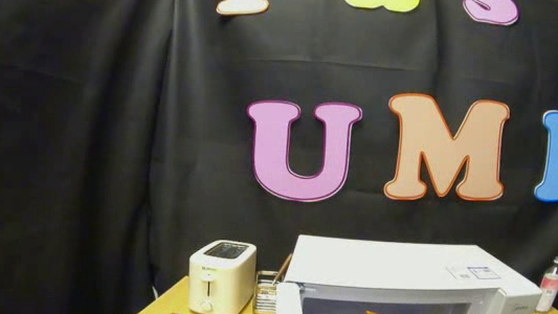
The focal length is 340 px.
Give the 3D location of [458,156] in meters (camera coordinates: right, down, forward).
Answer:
(0.497, -0.006, 0.837)

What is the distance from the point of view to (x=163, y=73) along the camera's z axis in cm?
100.3

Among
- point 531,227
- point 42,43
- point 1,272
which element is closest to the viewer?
point 1,272

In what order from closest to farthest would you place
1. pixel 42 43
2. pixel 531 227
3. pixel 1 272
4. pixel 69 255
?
pixel 1 272
pixel 42 43
pixel 69 255
pixel 531 227

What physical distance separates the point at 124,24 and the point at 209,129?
17.72 inches

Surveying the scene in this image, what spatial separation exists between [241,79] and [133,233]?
63.5 cm

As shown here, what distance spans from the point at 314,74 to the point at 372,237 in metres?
0.556

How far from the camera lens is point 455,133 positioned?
0.852 m

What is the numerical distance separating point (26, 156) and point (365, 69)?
0.910m

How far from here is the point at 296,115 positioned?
0.962 meters

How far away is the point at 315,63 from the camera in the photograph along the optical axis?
3.146ft

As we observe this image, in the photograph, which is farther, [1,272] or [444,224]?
[444,224]

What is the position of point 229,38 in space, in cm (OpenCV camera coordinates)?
(-15.4, -42.9, 99.5)

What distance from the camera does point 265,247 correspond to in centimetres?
97.1

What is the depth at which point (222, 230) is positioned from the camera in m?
0.992

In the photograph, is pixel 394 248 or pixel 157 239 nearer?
pixel 394 248

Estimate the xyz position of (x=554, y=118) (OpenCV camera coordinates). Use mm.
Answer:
(853, -146, 771)

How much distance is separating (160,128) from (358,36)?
68.8 centimetres

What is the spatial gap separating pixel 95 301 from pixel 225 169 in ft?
1.940

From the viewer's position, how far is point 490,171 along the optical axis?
816mm

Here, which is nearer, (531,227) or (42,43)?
(42,43)

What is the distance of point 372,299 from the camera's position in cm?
43.2

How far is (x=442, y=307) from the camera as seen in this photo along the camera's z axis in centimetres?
49.4
